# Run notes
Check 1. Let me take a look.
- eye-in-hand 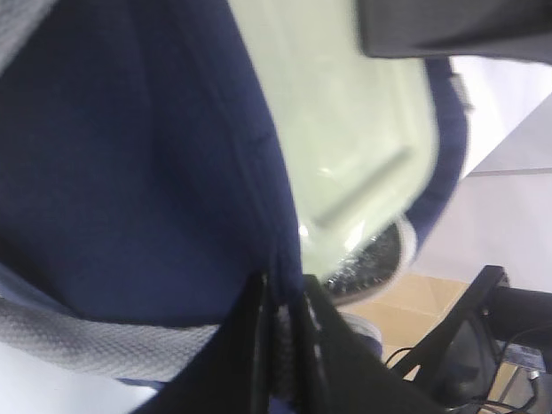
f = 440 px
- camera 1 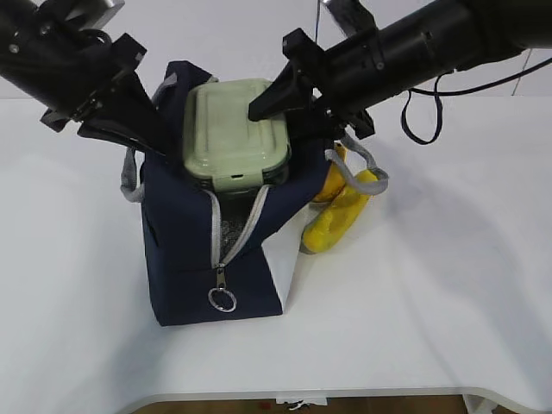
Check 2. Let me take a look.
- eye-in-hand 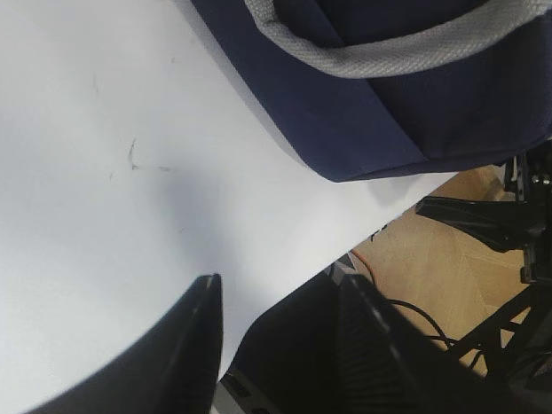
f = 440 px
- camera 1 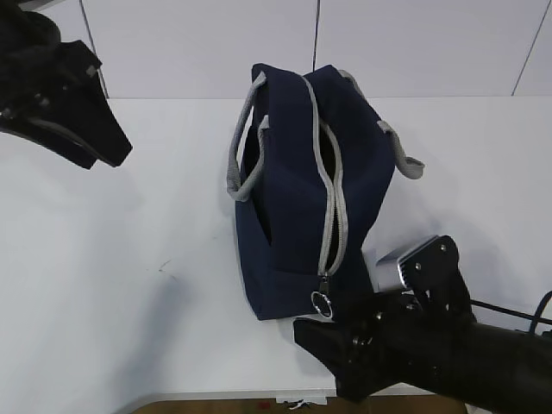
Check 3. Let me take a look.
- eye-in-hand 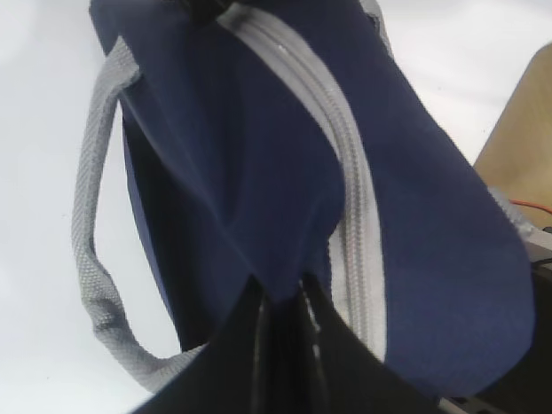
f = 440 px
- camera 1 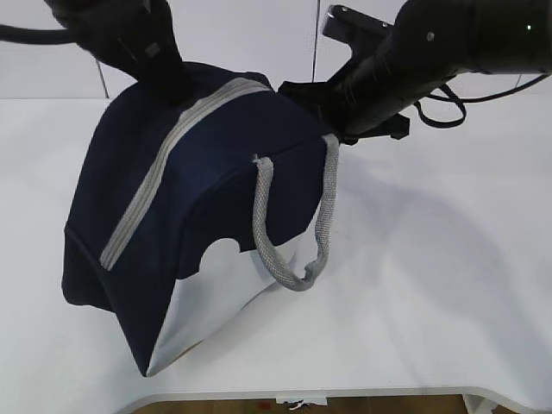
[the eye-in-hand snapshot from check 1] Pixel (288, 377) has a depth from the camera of 100 mm.
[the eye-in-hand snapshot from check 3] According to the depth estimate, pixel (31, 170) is 399 mm from the camera.
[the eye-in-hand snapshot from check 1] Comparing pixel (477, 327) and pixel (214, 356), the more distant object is pixel (477, 327).
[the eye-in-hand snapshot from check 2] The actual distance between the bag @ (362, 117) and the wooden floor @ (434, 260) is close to 1204 mm.
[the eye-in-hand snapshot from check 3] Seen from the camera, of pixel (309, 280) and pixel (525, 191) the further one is pixel (525, 191).
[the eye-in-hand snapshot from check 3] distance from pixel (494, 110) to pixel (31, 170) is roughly 425 mm
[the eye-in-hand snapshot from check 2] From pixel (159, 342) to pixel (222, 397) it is 863 mm.
